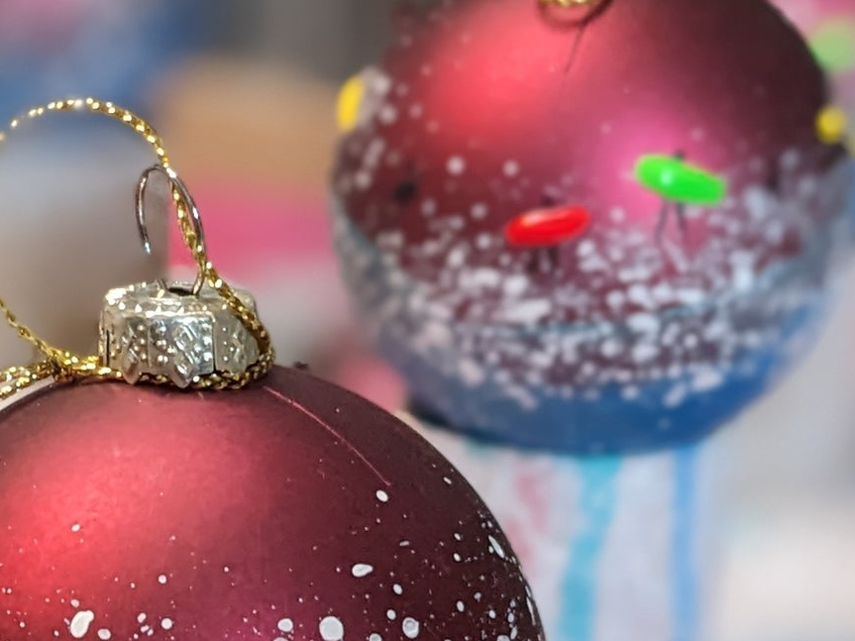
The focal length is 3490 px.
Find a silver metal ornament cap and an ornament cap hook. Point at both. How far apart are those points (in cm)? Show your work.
Silver metal ornament cap: at (175, 334), depth ≈ 27.0 cm
Ornament cap hook: at (189, 210), depth ≈ 27.5 cm
Gap across the image ≈ 1.0 cm
Depth gap = 27.5 - 27.0 = 0.5 cm
Straight-line distance = √(gap across the image² + depth gap²) = √(1.0² + 0.5²) = 1.1 cm
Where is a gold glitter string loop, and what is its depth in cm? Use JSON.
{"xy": [48, 351], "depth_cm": 27.9}
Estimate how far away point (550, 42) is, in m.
0.341
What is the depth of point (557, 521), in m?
0.370
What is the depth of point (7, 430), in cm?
27.3
